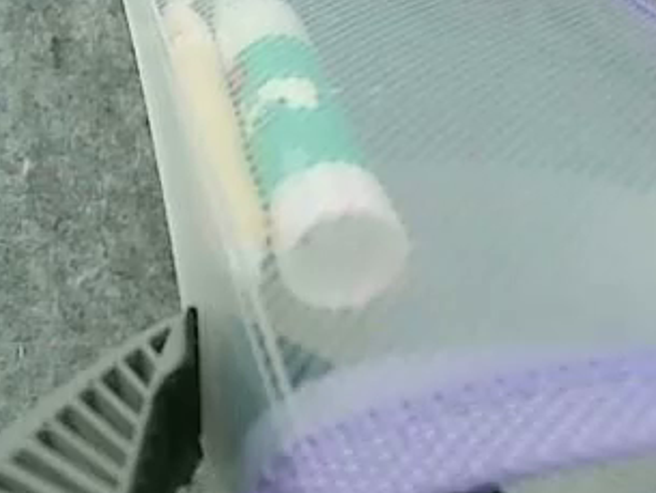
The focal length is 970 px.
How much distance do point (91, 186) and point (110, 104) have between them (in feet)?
0.076

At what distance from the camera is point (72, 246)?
260mm

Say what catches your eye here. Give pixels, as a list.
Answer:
- pouch (564,184)
- thin pale stick (201,106)
- green-and-white marker (304,145)

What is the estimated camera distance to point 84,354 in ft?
0.864

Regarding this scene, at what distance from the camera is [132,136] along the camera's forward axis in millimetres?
264

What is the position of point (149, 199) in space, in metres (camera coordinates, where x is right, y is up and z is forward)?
(-0.050, 0.013, 0.267)

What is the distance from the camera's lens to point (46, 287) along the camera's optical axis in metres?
0.259

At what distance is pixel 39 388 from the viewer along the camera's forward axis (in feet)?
0.851

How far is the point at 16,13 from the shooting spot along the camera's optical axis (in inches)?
9.91

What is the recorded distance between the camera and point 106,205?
0.862ft

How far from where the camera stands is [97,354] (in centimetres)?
26.4

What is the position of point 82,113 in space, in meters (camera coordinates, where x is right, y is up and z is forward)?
(-0.067, 0.036, 0.259)
